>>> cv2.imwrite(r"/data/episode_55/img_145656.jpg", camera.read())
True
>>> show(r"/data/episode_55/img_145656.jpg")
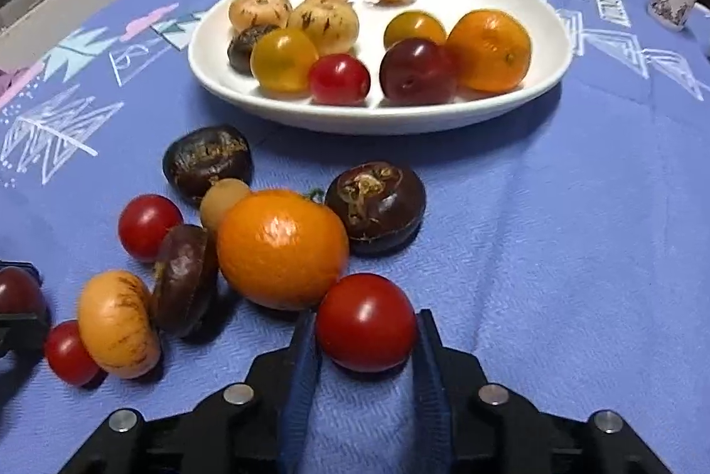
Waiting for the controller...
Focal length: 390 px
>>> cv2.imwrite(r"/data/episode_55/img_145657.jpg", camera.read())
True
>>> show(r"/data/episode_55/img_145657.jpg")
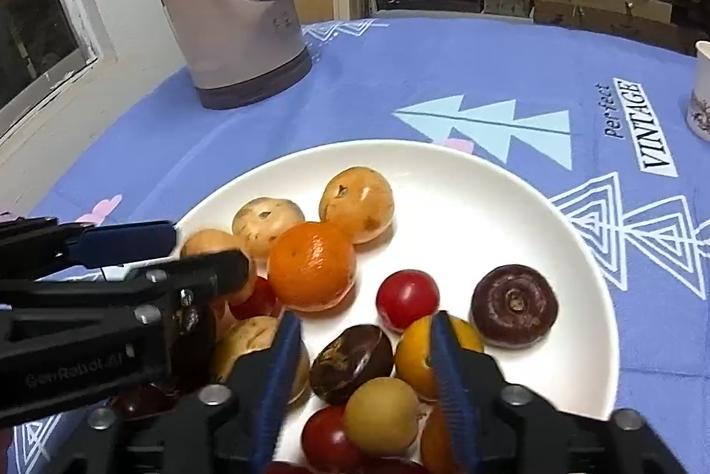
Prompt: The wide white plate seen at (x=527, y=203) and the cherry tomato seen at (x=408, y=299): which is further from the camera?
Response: wide white plate

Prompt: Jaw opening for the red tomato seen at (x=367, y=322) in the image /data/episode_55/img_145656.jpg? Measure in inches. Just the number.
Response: 1.2

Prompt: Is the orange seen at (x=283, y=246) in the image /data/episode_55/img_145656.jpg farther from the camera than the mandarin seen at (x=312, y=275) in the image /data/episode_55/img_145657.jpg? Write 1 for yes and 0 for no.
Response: 0

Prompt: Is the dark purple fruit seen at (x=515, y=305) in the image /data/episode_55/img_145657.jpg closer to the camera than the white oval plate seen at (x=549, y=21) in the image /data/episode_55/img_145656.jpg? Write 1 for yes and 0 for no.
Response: 1

